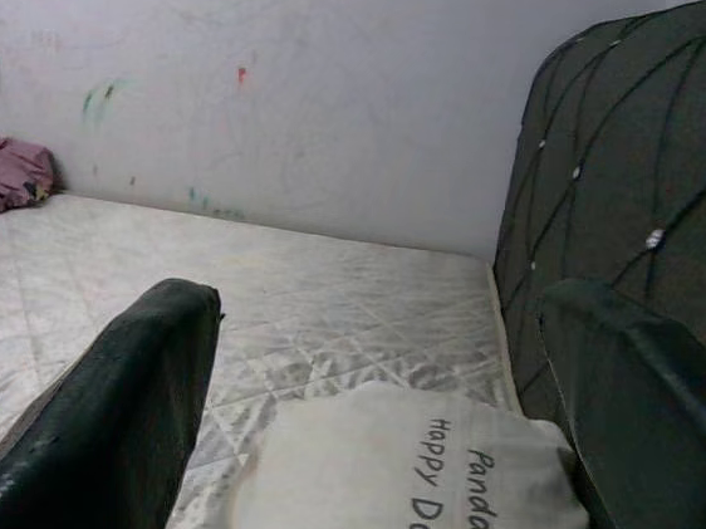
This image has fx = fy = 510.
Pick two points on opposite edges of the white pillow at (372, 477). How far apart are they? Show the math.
True size ≈ 28.4 cm
Opposite edges: (244, 477), (567, 477)
Size in the image = 567 − 244 = 323 px
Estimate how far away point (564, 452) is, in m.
0.471
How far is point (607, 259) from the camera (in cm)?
50.3
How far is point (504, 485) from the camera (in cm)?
40.6
